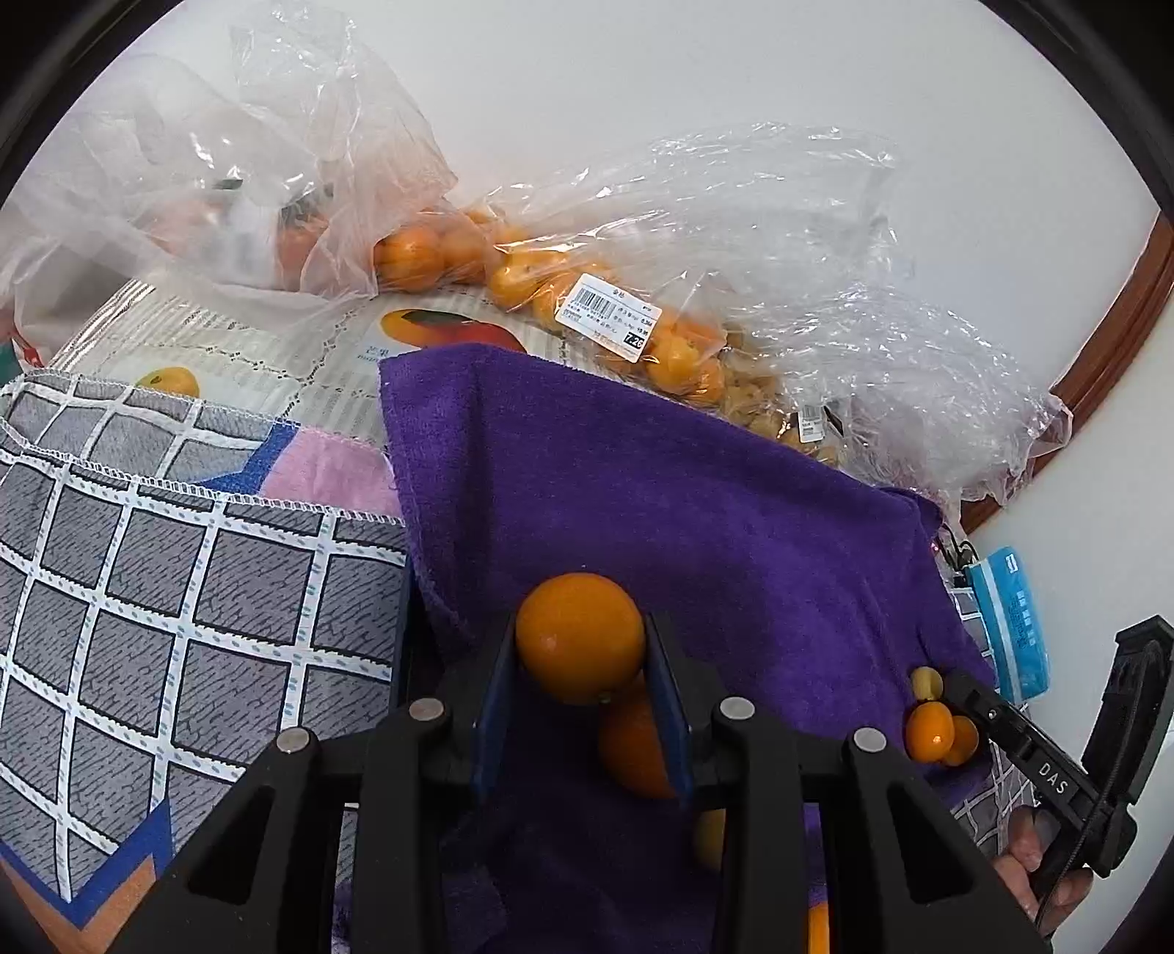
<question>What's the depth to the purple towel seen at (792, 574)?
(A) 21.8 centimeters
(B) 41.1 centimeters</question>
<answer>A</answer>
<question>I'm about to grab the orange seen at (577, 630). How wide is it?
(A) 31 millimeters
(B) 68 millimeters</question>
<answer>A</answer>
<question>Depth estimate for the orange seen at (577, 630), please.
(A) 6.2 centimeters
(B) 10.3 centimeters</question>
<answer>B</answer>
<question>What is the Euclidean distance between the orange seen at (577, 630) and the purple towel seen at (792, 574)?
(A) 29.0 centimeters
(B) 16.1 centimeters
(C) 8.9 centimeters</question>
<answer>B</answer>
